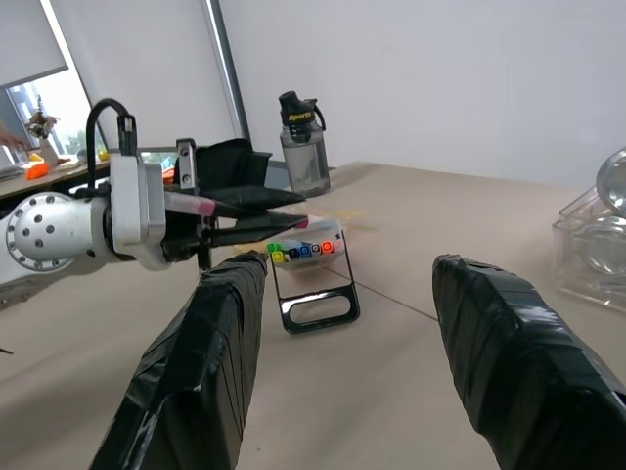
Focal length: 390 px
the depth at pixel x=148, y=177? Answer in a sentence.
Answer: Pixel x=148, y=177 sits about 25.6 centimetres away.
Is the pen holder @ x=315, y=295 more distant from the camera than 20 centimetres? True or false?
Answer: true
Between pixel x=117, y=254 and pixel x=283, y=338, how much farther out is the latter? Tell me briefly.
Answer: Approximately 9.3 centimetres.
Need depth of pixel x=318, y=345 from the camera. Tell me briefly.
Answer: Looks like 35.1 centimetres.
Work out how far the pink-ended pen @ x=191, y=204 is from the camera's viewpoint. Answer in a sentence.
Answer: It's roughly 27.3 centimetres from the lens.
Depth reading at pixel x=474, y=315? Tell me briefly.
Answer: 7.4 centimetres from the camera.
